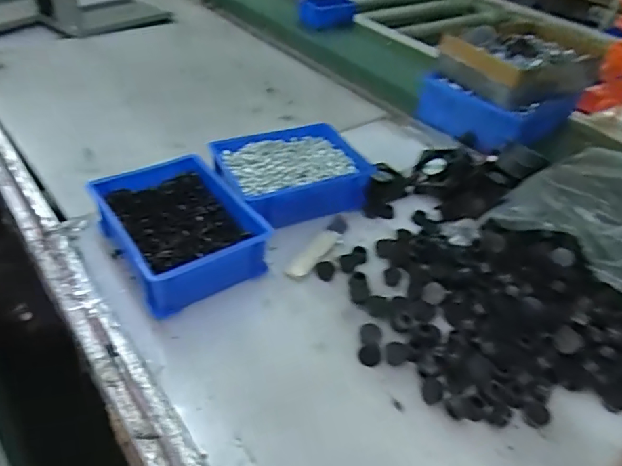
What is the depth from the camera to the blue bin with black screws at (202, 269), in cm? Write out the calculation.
Edges: (139, 283), (270, 225)
Physical span across the line of sight ≈ 17.3 cm
Apparent span = sqrt((270 - 139)^2 + (283 - 225)^2) = 143 px
Focal length ≈ 480 px
Depth = focal length * physical span / apparent span = 480 * 17.3 / 143 = 58.1 cm
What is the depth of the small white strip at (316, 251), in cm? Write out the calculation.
Edges: (290, 277), (335, 231)
Physical span across the line of sight ≈ 8.1 cm
Apparent span = sqrt((335 - 290)^2 + (277 - 231)^2) = 64 px
Depth = focal length * physical span / apparent span = 480 * 8.1 / 64 = 60.8 cm
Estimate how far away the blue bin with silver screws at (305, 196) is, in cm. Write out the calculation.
Edges: (230, 185), (369, 162)
Physical span across the line of sight ≈ 20.5 cm
Apparent span = sqrt((369 - 230)^2 + (185 - 162)^2) = 141 px
Depth = focal length * physical span / apparent span = 480 * 20.5 / 141 = 69.8 cm
